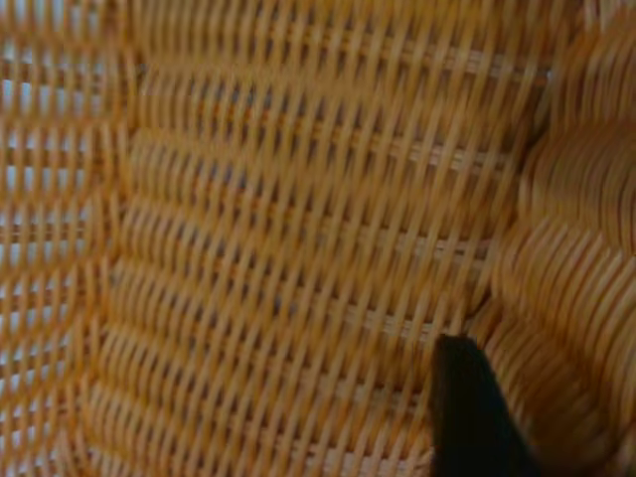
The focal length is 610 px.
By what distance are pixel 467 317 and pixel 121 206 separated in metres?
0.122

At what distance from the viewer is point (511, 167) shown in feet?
0.542

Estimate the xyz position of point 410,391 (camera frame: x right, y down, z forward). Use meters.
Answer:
(0.026, 0.043, 0.183)

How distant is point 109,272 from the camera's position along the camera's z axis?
21.8 cm

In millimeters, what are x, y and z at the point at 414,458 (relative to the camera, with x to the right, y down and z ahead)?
(27, 64, 186)

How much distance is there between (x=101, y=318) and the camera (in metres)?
0.223

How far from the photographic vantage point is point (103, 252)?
0.710 feet

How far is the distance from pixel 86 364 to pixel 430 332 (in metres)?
0.130

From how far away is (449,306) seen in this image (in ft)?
0.578

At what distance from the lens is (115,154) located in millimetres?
207

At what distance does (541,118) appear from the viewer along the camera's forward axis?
0.526 ft

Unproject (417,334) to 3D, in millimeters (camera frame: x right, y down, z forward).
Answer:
(27, 26, 180)

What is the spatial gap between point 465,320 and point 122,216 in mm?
121

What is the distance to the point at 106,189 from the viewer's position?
210mm

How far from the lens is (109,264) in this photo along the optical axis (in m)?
0.217
